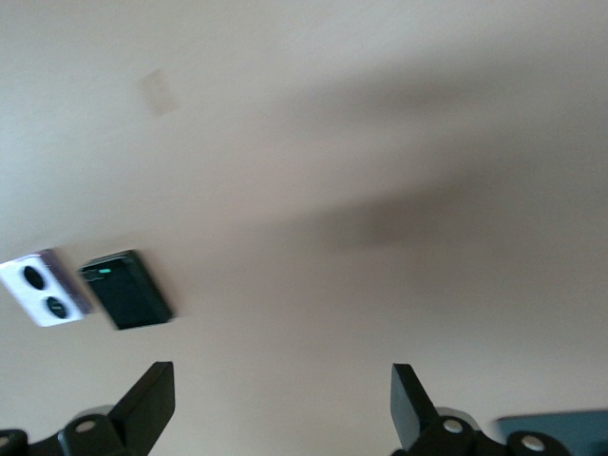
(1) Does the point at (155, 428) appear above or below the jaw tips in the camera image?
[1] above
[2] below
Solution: 2
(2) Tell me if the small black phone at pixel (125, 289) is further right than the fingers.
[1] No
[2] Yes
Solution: 1
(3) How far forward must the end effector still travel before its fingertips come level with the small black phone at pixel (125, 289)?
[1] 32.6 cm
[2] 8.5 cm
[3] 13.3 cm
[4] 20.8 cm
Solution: 4
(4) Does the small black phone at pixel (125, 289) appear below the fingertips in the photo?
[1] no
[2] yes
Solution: 1
